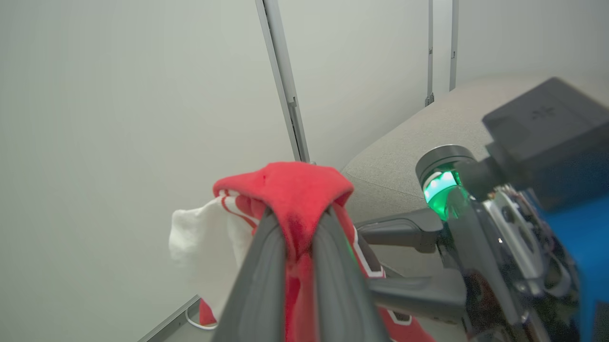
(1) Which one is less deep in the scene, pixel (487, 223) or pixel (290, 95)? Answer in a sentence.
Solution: I'd say pixel (487, 223).
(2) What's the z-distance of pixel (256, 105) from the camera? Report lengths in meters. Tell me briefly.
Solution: 0.69m or so.
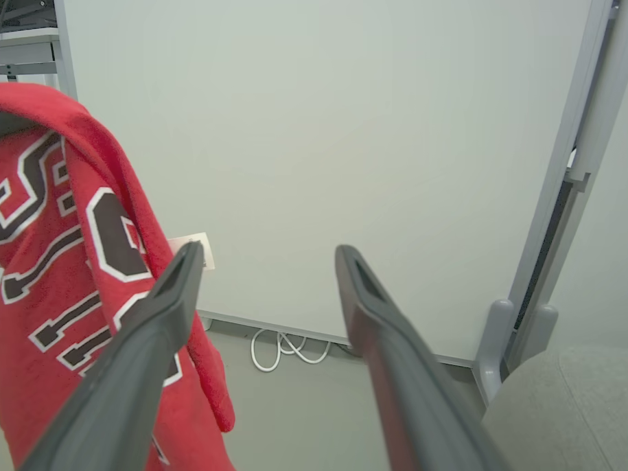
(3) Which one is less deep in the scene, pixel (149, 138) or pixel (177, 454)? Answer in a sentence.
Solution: I'd say pixel (177, 454).
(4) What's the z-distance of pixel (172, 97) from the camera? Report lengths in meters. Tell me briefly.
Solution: 0.67m or so.
